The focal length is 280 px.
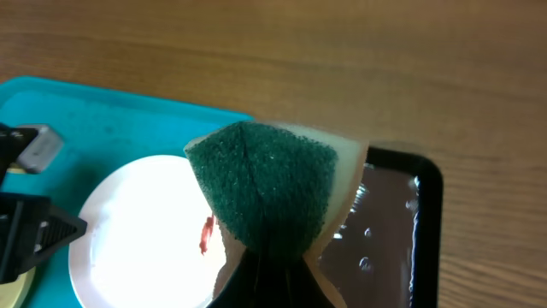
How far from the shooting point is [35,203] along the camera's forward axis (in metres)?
0.221

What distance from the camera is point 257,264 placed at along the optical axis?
76 millimetres

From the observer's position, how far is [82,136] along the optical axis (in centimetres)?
37.1

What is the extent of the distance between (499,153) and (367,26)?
232 mm

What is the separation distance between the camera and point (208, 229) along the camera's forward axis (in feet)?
1.019

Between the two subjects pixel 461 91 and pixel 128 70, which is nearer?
pixel 461 91

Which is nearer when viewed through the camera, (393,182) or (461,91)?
(393,182)

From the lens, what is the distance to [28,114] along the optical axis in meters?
0.393

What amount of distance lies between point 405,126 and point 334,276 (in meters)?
0.195

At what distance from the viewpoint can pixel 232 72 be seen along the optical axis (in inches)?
15.25

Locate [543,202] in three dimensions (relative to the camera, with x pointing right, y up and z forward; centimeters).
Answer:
(29.1, -5.3, 29.4)

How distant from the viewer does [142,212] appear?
32.5 cm

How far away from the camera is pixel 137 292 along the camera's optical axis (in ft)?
0.971

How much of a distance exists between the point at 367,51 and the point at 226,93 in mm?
201

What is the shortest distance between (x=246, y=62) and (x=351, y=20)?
6.44 inches

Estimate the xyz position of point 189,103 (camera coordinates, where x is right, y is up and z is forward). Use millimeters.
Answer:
(-111, 66, 376)

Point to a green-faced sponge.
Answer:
(265, 184)

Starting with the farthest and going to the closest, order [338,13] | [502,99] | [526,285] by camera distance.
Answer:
[338,13] > [502,99] > [526,285]
